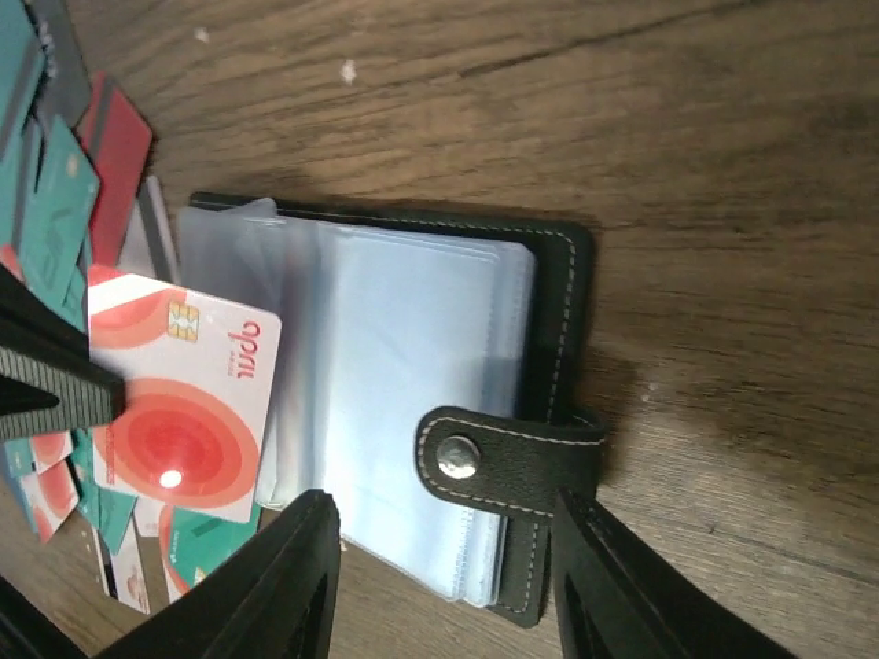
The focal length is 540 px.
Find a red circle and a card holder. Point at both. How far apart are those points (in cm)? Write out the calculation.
Red circle: pixel (179, 429), depth ≈ 16.3 cm
Card holder: pixel (541, 452), depth ≈ 11.0 cm
Gap in the image plane ≈ 10.1 cm
Depth gap = 16.3 − 11.0 = 5.3 cm
Distance = √(gap in the image plane² + depth gap²) = √(10.1² + 5.3²) = 11.4 cm
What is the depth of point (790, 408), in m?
0.102
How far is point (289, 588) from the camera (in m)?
0.071
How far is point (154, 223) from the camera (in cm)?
22.4
